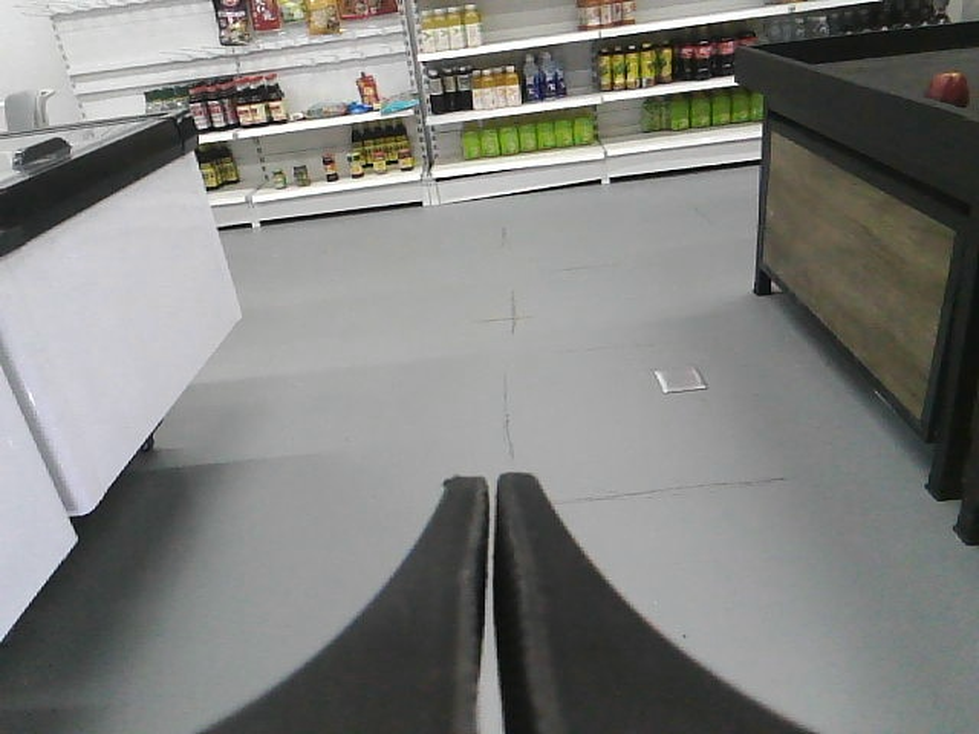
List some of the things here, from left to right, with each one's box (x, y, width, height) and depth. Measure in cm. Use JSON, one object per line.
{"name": "white checkout counter", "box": [0, 116, 240, 439], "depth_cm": 137.1}
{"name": "white store shelf", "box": [251, 167, 173, 38], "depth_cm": 393.1}
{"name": "white store shelf", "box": [418, 31, 182, 32], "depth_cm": 371.3}
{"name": "white store shelf", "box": [427, 93, 176, 34], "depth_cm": 380.3}
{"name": "white store shelf", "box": [431, 145, 173, 35], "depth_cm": 387.7}
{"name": "green bottle", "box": [462, 125, 20, 36], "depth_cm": 399.6}
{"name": "green bottle", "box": [480, 125, 20, 33], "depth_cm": 398.0}
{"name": "green bottle", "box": [499, 121, 21, 35], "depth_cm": 396.3}
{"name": "green bottle", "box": [537, 118, 20, 32], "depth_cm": 395.9}
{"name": "green bottle", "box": [554, 118, 20, 30], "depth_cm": 396.2}
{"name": "green bottle", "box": [574, 115, 21, 30], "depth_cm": 395.7}
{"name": "white store shelf", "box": [601, 75, 136, 27], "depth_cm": 376.5}
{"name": "white store shelf", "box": [603, 122, 159, 36], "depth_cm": 389.8}
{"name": "green bottle", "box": [670, 95, 20, 37], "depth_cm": 394.7}
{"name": "green bottle", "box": [690, 92, 21, 36], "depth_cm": 393.5}
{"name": "red apple", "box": [925, 70, 45, 37], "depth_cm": 137.5}

